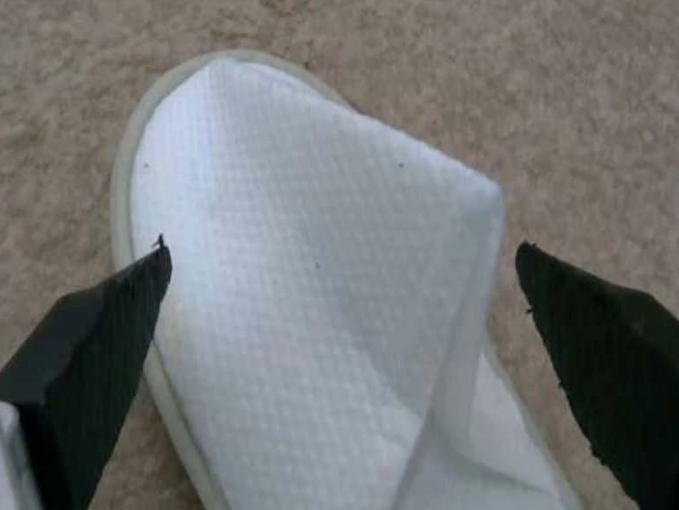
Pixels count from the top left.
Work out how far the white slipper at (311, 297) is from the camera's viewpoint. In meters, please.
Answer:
0.129 m
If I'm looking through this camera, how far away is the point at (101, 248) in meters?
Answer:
0.150 m
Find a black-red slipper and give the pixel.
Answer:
not in this picture
